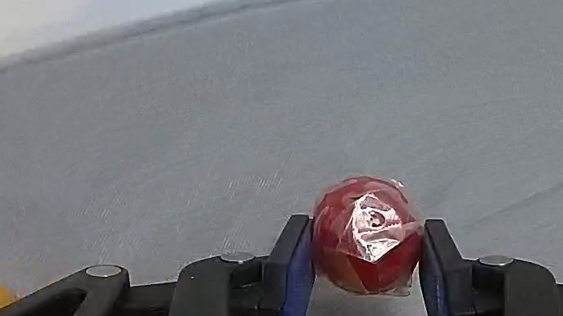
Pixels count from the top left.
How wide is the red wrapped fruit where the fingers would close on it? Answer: 23 millimetres
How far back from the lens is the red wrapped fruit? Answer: 126 millimetres
